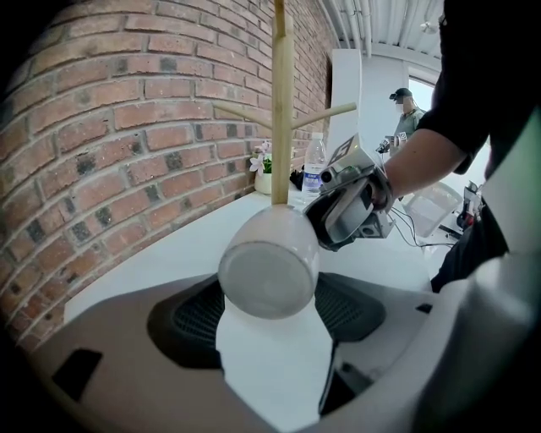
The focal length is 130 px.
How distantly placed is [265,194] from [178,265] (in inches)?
14.74

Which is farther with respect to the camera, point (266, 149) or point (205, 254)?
point (266, 149)

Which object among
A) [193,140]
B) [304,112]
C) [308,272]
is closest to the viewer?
[308,272]

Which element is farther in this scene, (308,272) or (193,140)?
(193,140)

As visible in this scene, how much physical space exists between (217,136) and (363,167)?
14.45 inches

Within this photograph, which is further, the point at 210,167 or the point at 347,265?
the point at 210,167

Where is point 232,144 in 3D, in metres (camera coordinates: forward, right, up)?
(0.375, -0.124, 0.227)

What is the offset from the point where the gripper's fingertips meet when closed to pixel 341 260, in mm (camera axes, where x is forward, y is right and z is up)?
(120, 135, -42)

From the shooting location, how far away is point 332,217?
11.7 centimetres

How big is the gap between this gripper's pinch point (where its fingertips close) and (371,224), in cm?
14.4

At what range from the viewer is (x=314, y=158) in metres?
0.346

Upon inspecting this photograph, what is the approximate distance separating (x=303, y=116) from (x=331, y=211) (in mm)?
860

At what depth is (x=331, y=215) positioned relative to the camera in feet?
0.395

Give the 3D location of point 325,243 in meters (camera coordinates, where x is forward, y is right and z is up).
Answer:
(0.121, 0.055, -0.030)

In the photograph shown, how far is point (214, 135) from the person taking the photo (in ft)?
1.021

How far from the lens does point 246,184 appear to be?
1.622 feet

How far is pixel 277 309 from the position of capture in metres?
0.071

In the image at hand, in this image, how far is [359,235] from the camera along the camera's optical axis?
0.583 feet

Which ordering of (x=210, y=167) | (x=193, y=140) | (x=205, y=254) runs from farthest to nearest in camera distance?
(x=210, y=167)
(x=193, y=140)
(x=205, y=254)

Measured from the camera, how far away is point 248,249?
6.3 cm

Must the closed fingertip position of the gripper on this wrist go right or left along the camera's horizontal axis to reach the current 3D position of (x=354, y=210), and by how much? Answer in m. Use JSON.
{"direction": "right", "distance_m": 0.079}

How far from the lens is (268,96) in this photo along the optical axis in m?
0.410

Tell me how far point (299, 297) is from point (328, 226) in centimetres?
7.2

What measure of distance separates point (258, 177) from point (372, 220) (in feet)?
1.329

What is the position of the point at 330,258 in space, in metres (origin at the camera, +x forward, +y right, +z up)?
(0.237, 0.121, -0.090)

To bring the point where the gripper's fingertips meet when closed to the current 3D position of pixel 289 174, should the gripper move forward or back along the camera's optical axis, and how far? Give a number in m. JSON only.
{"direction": "forward", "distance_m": 0.031}

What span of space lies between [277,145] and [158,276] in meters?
0.303
